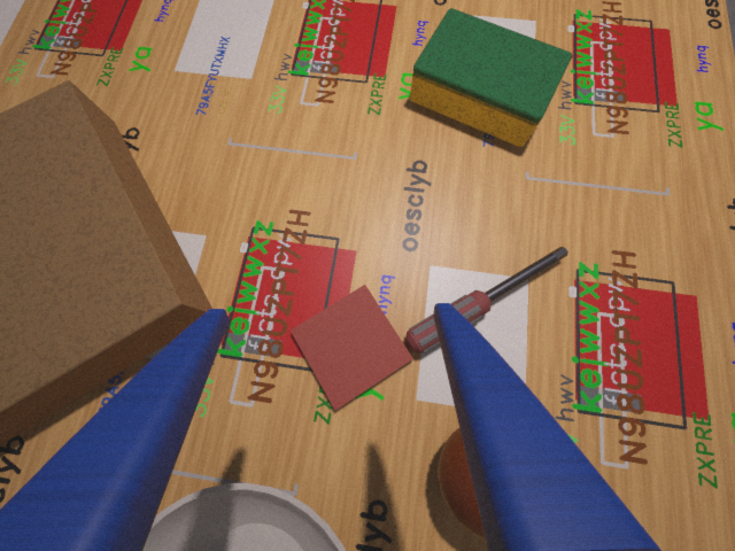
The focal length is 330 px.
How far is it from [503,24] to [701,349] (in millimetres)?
297

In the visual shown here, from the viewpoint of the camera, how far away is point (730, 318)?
0.738 feet

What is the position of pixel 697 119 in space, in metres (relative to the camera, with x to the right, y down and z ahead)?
(0.261, -0.123, 0.265)

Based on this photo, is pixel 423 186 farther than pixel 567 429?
Yes

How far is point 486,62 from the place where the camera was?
24.3 centimetres

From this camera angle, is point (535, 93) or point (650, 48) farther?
point (650, 48)

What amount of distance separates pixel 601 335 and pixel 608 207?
0.096 metres

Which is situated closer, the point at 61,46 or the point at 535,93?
the point at 535,93

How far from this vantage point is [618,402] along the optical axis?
0.701 ft

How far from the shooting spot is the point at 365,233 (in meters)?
0.247

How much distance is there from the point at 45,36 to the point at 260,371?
36.7 cm

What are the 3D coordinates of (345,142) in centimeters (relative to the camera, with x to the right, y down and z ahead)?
(-1.8, -10.6, 26.7)

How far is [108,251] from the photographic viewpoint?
0.202 m

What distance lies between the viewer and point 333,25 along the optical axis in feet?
0.980

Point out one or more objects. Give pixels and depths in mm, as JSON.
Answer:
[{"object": "tile", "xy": [350, 346], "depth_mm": 221}, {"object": "sponge", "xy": [487, 76], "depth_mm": 239}, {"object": "screwdriver", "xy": [478, 302], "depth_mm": 215}]

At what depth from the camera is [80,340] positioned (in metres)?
0.188

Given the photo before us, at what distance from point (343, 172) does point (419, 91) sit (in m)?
0.086

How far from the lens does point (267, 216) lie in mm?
253
